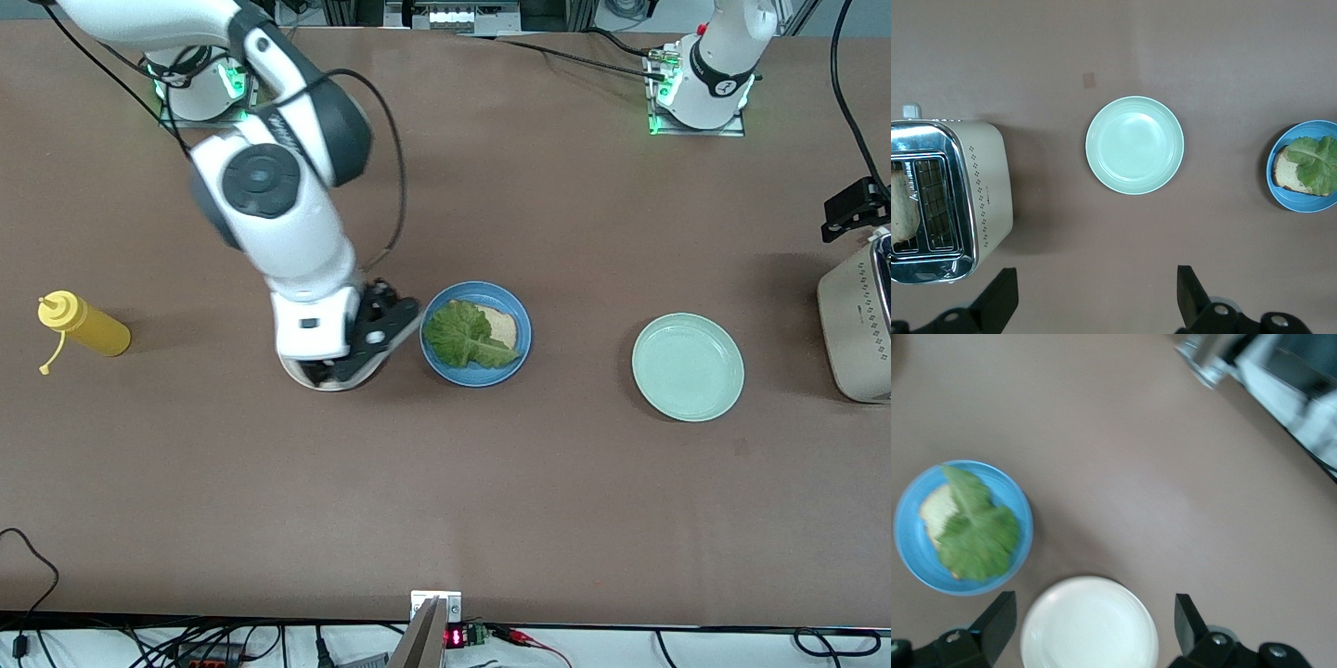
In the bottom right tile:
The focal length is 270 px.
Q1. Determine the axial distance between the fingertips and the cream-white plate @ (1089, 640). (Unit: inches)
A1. It's 9.1 inches.

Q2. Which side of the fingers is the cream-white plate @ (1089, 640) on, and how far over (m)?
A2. Best guess: 0.027 metres left.

